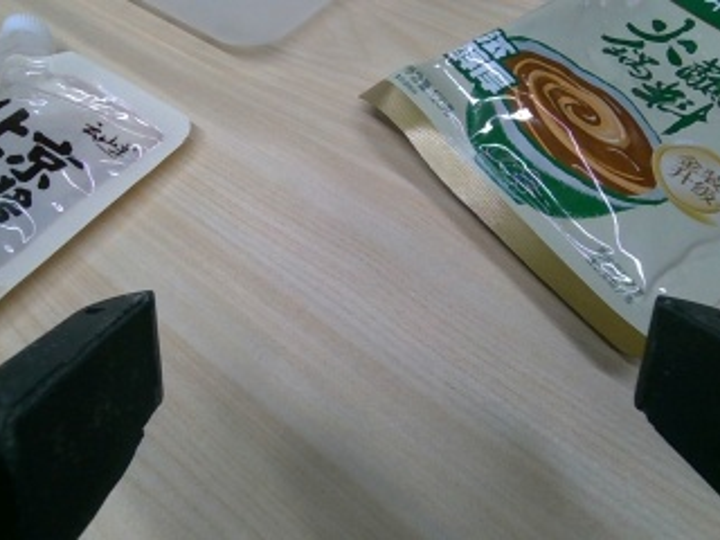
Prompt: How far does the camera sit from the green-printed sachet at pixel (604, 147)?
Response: Roughly 5.9 in from the viewpoint.

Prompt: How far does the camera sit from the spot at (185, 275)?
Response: Roughly 5.7 in from the viewpoint.

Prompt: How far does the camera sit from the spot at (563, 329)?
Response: Roughly 5.3 in from the viewpoint.

